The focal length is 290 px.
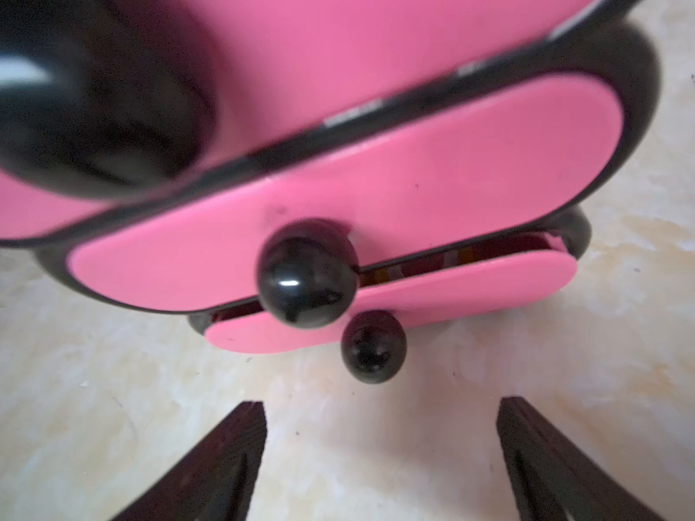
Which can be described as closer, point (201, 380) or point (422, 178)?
point (422, 178)

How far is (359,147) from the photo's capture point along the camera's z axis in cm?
6.5

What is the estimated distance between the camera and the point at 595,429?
114mm

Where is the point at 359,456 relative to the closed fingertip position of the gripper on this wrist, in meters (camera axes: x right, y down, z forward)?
(-0.003, 0.043, 0.054)

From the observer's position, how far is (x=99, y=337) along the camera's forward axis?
280 mm

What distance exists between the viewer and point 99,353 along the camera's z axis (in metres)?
0.270

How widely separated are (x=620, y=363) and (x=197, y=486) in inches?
6.45

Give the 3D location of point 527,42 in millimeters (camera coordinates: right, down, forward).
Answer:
(33, -37, 50)

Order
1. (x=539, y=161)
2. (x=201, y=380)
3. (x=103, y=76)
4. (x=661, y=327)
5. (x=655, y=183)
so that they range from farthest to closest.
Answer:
(x=201, y=380)
(x=655, y=183)
(x=661, y=327)
(x=539, y=161)
(x=103, y=76)

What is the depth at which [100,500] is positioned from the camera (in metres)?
0.201

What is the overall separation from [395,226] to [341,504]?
0.436 feet

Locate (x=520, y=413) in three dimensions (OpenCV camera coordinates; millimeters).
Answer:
(55, 45, 88)

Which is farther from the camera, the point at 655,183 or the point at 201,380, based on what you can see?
the point at 201,380

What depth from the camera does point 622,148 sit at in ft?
0.224

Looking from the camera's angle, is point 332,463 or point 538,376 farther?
point 332,463

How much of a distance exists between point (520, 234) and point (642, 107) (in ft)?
0.163

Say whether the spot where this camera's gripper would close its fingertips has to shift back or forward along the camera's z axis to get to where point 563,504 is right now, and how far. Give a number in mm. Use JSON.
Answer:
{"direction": "back", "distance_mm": 28}

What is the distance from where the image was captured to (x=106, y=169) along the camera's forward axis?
0.053 metres

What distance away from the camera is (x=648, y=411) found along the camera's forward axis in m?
0.109

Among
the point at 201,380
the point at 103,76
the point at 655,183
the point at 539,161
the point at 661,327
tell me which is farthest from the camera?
the point at 201,380

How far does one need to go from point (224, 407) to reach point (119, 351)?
0.127 meters

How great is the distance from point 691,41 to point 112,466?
471mm

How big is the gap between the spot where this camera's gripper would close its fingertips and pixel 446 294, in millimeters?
55

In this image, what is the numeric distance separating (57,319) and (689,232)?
496 mm

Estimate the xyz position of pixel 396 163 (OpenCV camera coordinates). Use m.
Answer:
(0.012, -0.022, 0.069)

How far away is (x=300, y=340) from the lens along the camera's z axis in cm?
15.9

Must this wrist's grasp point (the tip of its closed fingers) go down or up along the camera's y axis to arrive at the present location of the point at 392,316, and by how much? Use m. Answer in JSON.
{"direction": "up", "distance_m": 0.026}
